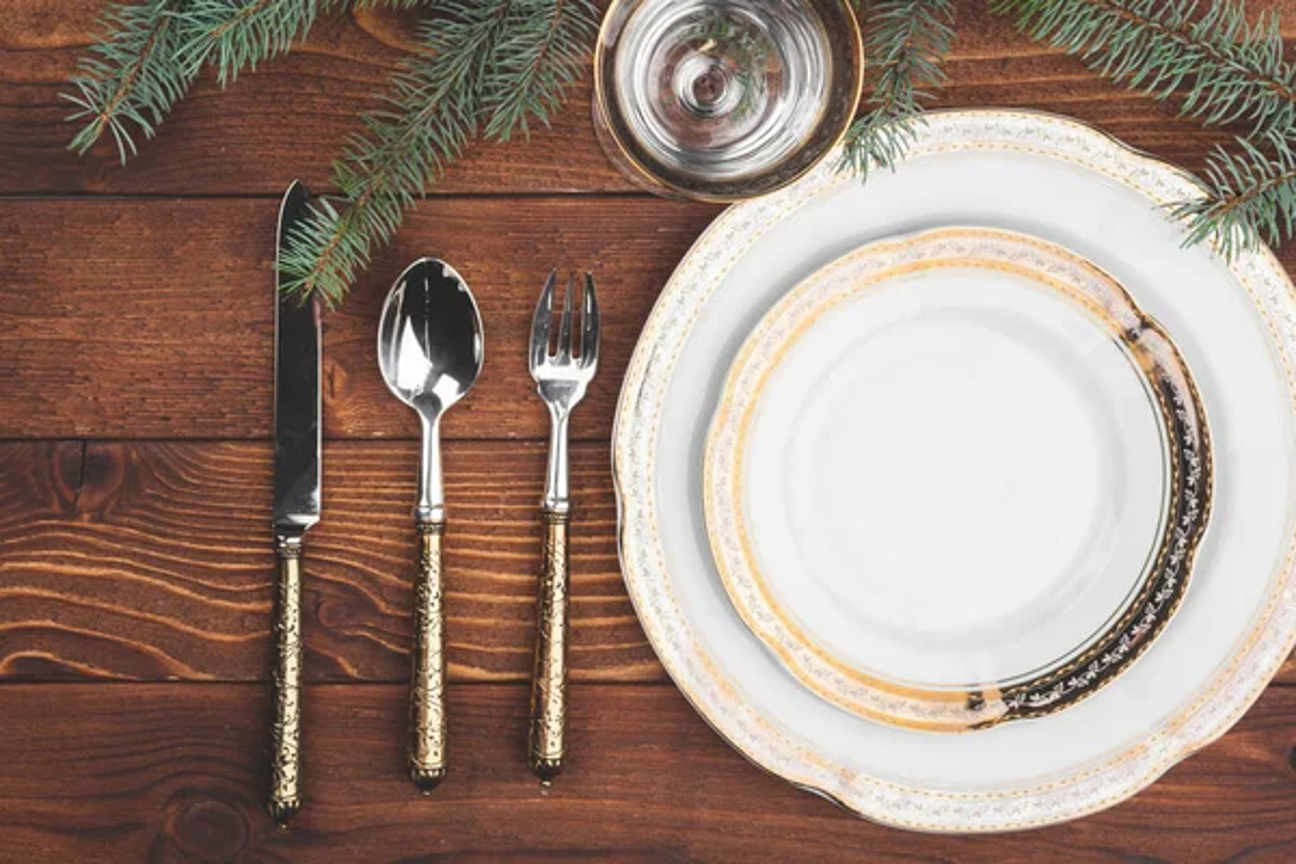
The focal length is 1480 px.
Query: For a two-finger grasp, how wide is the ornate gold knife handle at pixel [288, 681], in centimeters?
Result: 1.0 centimeters
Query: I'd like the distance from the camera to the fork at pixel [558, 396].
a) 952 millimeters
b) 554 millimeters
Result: b)
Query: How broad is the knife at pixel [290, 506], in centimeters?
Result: 1.5 centimeters
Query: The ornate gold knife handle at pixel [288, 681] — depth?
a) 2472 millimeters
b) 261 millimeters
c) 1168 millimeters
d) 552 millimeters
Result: d)
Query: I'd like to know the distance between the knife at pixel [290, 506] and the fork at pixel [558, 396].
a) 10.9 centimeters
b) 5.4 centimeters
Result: a)
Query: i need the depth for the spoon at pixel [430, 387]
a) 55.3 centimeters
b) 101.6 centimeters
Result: a)
